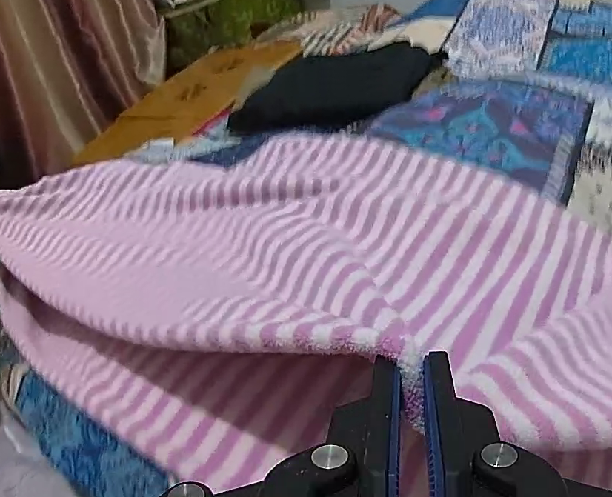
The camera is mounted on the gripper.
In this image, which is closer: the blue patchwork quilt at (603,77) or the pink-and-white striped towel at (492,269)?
pink-and-white striped towel
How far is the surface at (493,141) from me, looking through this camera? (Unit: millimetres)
392
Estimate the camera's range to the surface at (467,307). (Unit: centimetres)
20
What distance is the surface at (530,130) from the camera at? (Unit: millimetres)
393
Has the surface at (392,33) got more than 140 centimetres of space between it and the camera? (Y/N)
N.
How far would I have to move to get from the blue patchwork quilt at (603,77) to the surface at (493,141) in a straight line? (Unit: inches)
8
